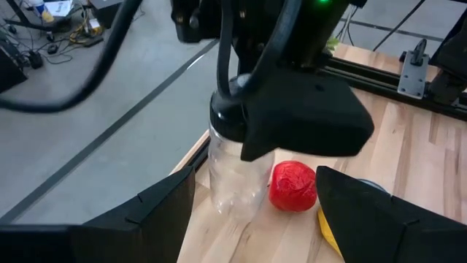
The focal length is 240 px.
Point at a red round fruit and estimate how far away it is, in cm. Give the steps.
Pixel: (292, 189)
Edge pixels: (292, 161), (292, 210)
Size in the image = 210 - 161 = 49 px
Actual size ≈ 7.3 cm
Depth = focal length · actual size / size in the image = 240 · 7.3 / 49 = 35.8 cm
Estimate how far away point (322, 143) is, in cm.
12.2
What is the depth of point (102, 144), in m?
1.599
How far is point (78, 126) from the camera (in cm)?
172.2
